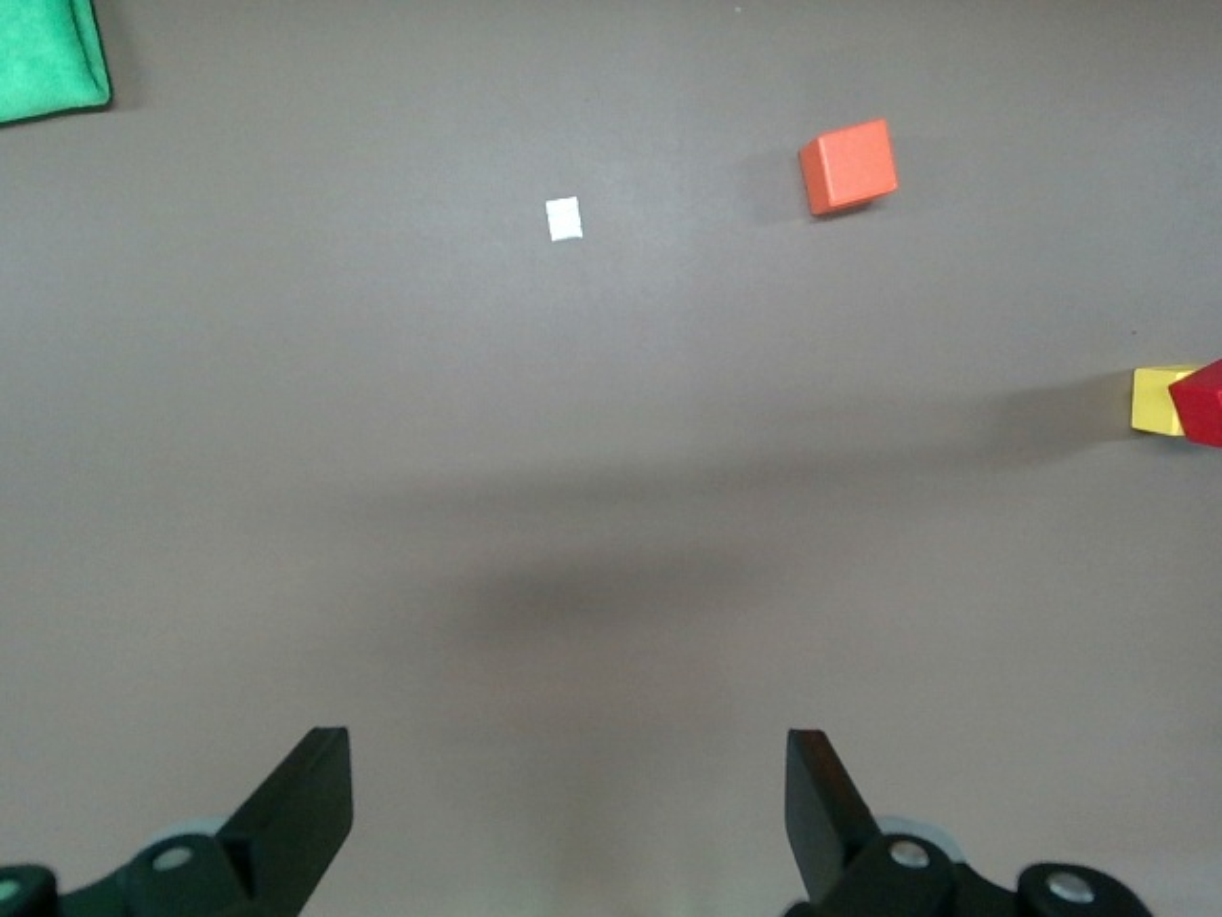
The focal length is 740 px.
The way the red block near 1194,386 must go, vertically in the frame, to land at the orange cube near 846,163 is up.
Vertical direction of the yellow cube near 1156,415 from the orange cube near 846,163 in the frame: down
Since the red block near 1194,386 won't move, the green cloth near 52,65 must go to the right in the image to meet it.
